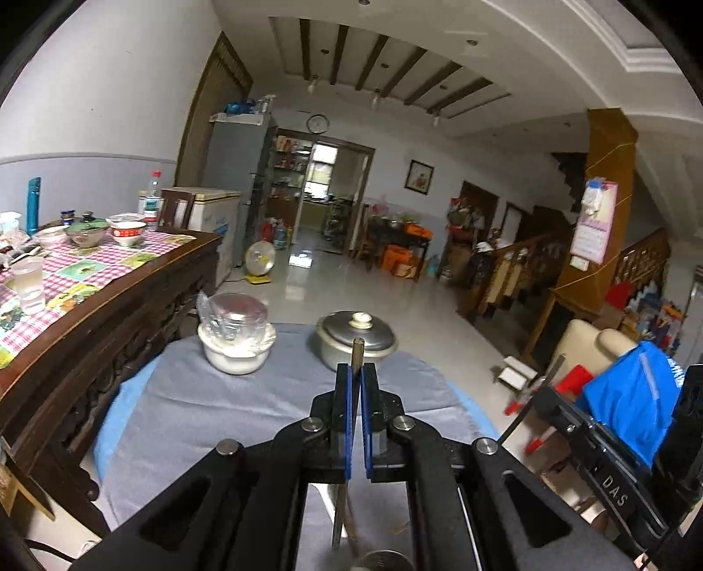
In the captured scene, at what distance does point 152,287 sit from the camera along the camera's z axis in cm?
50.2

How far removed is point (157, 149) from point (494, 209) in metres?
5.753

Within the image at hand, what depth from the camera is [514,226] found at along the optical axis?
5.120 m

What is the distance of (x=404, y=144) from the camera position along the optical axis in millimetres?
4250

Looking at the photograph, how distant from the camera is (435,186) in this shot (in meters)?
4.629

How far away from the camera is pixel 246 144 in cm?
240.6

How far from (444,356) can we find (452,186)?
150.23 inches

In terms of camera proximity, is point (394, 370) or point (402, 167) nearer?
point (394, 370)

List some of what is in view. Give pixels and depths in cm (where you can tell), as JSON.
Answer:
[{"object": "cream chair", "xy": [585, 347]}, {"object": "thin metal chopstick", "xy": [357, 352]}, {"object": "grey cloth", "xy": [220, 409], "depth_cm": 46.4}, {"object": "dark wooden sideboard", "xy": [101, 308]}]

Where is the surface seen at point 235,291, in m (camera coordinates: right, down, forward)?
(-1.079, -0.093, 2.370)

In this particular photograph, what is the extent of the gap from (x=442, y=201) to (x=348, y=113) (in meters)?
2.434

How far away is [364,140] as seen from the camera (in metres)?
4.163

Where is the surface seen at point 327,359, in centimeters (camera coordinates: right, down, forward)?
(-5.9, 15.0, 69.0)

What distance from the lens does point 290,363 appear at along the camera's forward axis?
67.9 centimetres

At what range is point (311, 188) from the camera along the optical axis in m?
4.688

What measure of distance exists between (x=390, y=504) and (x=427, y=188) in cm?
512.1

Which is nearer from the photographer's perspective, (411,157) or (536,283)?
(536,283)

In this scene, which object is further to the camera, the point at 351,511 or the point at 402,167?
the point at 402,167
